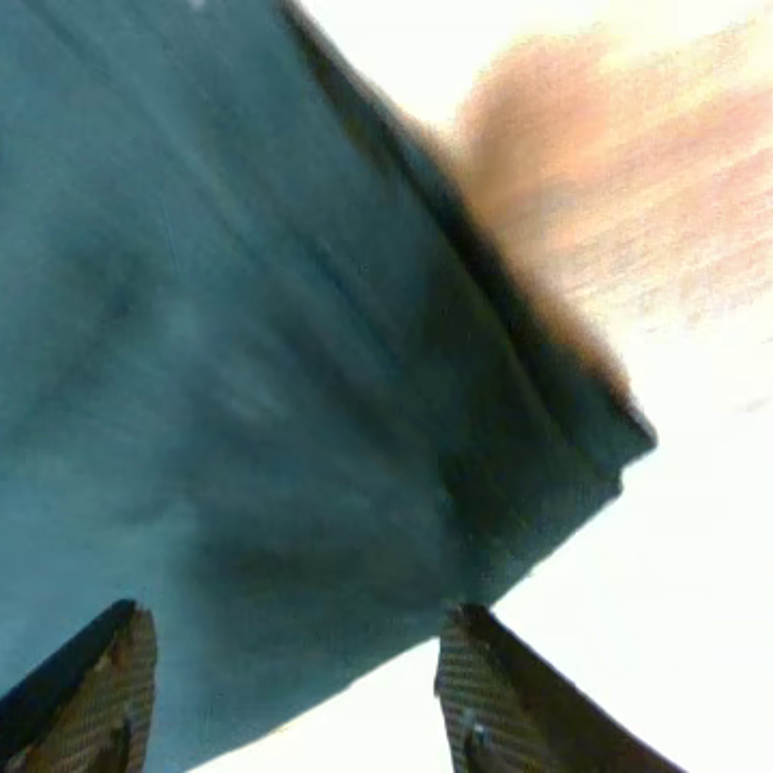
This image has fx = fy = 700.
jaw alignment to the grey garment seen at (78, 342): Left 36 mm, then up 29 mm.
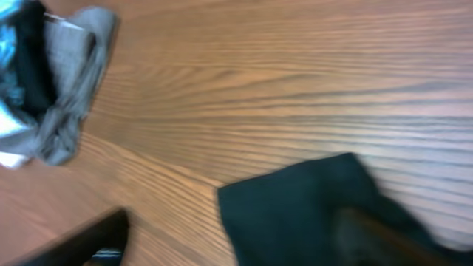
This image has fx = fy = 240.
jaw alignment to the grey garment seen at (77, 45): Left 256 mm, then up 39 mm.
